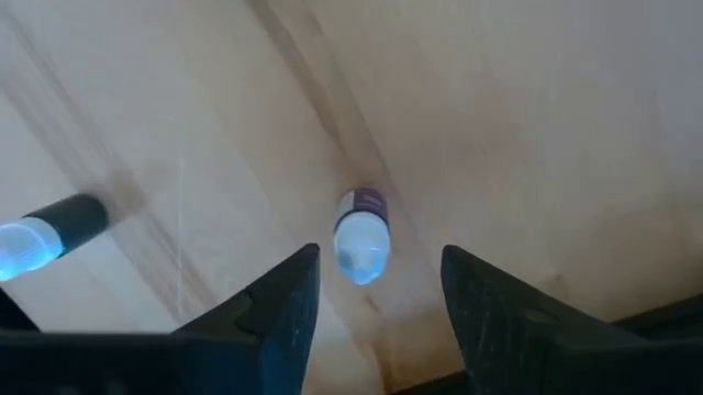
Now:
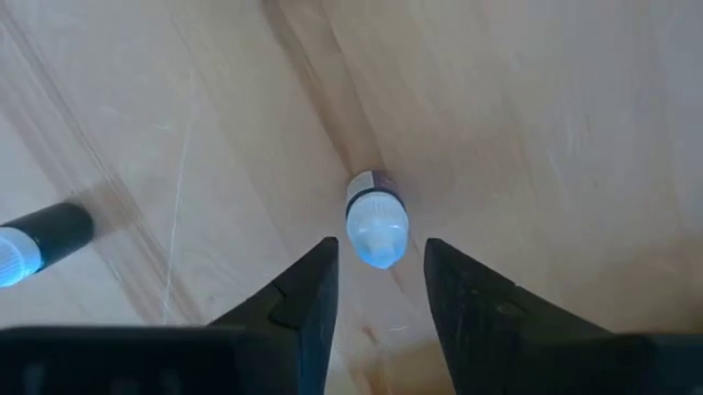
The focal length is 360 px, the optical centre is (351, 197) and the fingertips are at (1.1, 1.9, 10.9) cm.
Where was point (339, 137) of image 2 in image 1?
[333, 125]
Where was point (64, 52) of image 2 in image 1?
[62, 48]
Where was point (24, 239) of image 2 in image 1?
[46, 227]
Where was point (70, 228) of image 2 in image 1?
[87, 217]
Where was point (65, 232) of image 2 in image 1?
[82, 220]
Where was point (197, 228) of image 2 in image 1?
[202, 213]
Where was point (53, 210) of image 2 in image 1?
[70, 201]
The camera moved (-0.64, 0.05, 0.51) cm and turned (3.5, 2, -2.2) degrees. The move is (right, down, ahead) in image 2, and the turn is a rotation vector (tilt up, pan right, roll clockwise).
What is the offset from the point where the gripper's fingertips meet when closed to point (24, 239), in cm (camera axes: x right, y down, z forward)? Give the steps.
Match in image 1: (46, 227)
Lens distortion: small
Without the rotation = (46, 227) rotated by (-3.5, -2, 2.2) degrees = (20, 238)
Parallax in x = 20 − 24 = -4 px, too small to triangulate
Depth by eye ≈ 11.2 cm
Right of the camera = (x − centre x) × depth ÷ focal length = (24 − 351) × 11.2 ÷ 360 = -10.2 cm
Down from the camera = (y − centre y) × depth ÷ focal length = (239 − 197) × 11.2 ÷ 360 = 1.3 cm
From the fingertips = (right, down, depth) − fingertips = (-10.2, 1.3, 11.2) − (1.1, 1.9, 10.9) = (-11.3, -0.6, 0.3) cm
Between the fingers? no
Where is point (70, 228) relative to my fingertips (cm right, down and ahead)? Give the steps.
Match in image 1: (87, 217)
Lens distortion: small
Without the rotation = (87, 217) rotated by (-3.5, -2, 2.2) degrees = (65, 229)
Parallax in x = 65 − 70 = -5 px, too small to triangulate
Depth by eye ≈ 12.8 cm
Right of the camera = (x − centre x) × depth ÷ focal length = (70 − 351) × 12.8 ÷ 360 = -10.0 cm
Down from the camera = (y − centre y) × depth ÷ focal length = (228 − 197) × 12.8 ÷ 360 = 1.1 cm
From the fingertips = (right, down, depth) − fingertips = (-10.0, 1.1, 12.8) − (1.1, 1.9, 10.9) = (-11.1, -0.8, 1.9) cm
Between the fingers? no
